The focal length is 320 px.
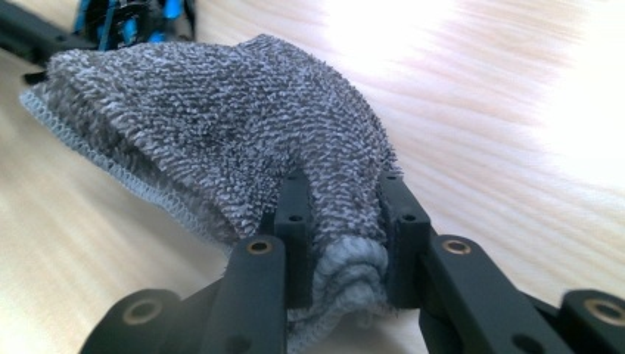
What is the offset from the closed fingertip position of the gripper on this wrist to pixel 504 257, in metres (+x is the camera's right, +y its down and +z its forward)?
(0.061, 0.022, 0.002)

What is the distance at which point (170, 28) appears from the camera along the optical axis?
6.49 inches

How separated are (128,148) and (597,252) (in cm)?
16.0

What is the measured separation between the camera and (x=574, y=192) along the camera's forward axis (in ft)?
0.411

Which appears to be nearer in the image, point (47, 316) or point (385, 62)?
point (47, 316)

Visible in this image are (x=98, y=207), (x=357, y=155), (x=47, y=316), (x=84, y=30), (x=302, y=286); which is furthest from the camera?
(x=84, y=30)

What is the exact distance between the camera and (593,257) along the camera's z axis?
0.112 meters

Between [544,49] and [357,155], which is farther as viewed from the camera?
[544,49]

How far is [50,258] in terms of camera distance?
130 millimetres

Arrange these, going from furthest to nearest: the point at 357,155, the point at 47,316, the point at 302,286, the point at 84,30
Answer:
1. the point at 84,30
2. the point at 47,316
3. the point at 357,155
4. the point at 302,286

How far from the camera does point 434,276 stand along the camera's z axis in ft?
0.211

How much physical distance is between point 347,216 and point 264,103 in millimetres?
45

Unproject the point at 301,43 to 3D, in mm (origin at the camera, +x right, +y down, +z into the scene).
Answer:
(-6, -80, 192)

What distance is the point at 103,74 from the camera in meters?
0.091

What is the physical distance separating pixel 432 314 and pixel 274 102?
72mm

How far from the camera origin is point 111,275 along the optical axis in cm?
12.4

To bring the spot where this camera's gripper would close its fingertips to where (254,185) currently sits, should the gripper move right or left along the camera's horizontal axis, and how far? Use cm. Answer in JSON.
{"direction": "left", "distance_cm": 2.6}

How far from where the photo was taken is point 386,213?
8.0cm

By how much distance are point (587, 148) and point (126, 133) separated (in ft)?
0.576

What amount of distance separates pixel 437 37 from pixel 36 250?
0.733 feet

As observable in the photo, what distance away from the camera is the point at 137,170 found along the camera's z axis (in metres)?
0.096

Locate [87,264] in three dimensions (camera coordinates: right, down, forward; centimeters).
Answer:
(-8.9, 3.5, 12.7)

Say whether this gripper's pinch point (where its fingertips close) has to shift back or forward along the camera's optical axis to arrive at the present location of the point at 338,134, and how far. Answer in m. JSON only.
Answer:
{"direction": "back", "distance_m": 0.017}

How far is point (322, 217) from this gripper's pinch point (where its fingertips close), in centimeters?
3.4

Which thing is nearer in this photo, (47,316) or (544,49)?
(47,316)

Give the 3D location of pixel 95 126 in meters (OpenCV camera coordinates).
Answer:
(-0.062, -0.014, 0.091)

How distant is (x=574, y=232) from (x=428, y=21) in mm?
140
